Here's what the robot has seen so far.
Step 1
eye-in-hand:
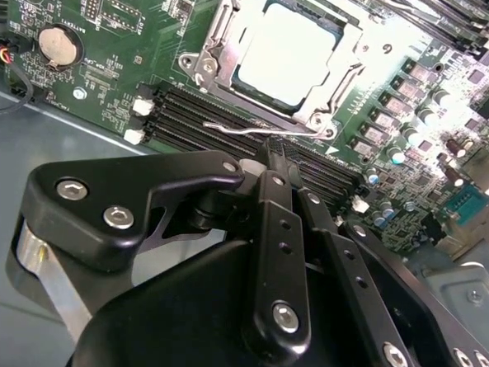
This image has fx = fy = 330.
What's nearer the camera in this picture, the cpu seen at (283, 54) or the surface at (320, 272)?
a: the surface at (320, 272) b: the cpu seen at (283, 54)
a

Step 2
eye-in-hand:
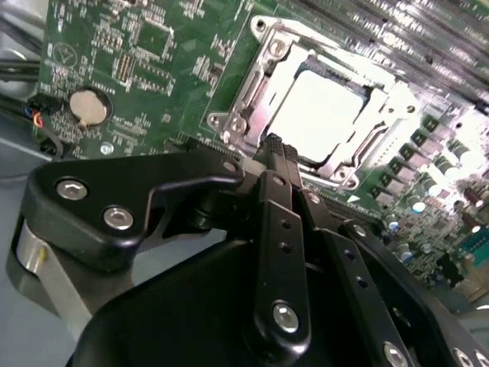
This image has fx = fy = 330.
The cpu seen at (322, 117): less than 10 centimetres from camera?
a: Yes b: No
b

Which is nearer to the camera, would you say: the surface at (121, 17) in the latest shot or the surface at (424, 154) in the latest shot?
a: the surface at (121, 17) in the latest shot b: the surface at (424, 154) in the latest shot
a

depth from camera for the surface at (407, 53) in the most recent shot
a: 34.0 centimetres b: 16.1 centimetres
b

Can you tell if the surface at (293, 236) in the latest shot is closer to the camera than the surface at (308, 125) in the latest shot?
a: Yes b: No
a

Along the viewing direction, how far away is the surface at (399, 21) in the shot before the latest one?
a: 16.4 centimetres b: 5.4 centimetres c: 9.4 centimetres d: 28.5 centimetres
a

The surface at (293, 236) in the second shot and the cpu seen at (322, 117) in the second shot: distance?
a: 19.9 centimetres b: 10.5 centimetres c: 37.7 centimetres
b

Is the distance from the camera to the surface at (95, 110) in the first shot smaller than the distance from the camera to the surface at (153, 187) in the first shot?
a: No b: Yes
a

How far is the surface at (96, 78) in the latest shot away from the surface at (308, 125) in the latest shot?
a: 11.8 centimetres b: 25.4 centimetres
a

